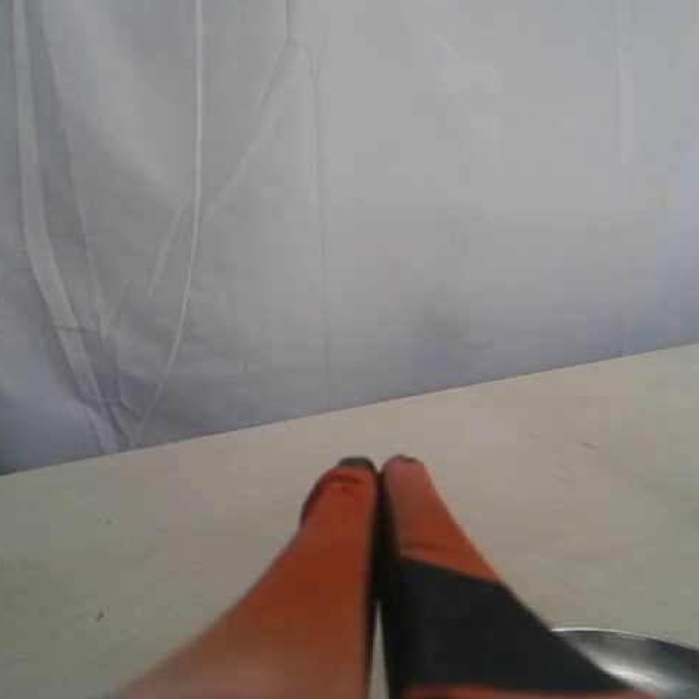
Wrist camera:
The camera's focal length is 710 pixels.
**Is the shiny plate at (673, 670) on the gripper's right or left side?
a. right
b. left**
a

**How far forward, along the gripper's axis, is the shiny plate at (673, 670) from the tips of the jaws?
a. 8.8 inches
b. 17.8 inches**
a

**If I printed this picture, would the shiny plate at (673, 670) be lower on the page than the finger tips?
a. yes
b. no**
a

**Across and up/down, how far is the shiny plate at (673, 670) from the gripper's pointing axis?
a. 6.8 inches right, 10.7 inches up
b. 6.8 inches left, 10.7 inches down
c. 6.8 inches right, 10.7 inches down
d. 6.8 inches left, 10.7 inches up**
c

